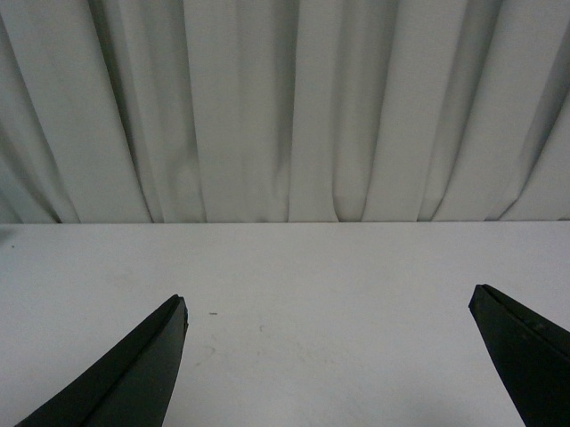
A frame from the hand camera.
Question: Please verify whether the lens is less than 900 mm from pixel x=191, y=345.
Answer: Yes

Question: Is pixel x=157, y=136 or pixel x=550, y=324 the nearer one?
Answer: Pixel x=550, y=324

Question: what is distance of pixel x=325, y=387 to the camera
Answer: 349 mm

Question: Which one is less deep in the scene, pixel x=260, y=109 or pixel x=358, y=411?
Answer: Pixel x=358, y=411

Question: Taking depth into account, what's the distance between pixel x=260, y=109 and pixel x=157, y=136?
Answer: 150 mm

